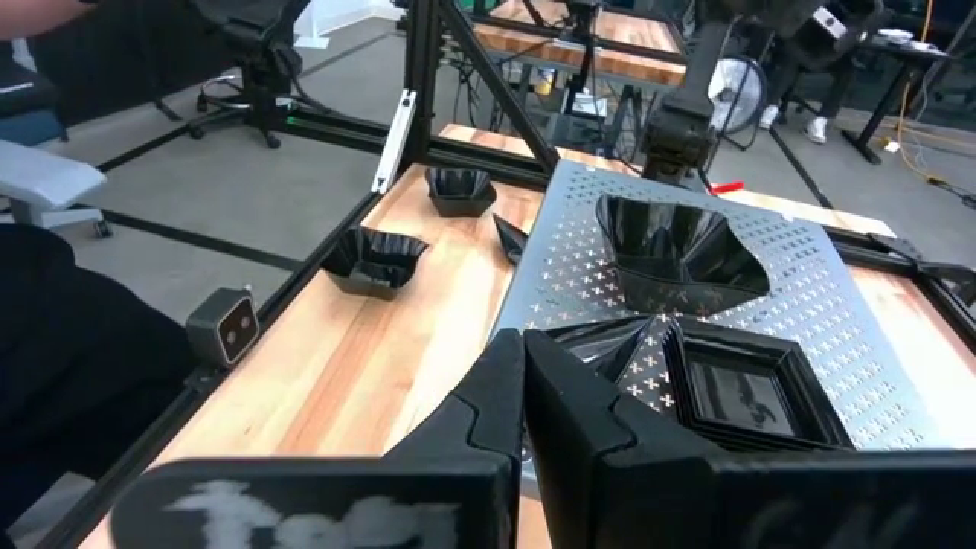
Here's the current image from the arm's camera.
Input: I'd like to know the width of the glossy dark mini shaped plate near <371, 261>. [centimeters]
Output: Around 8.4 centimetres
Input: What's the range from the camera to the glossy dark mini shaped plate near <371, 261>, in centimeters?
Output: Around 51.9 centimetres
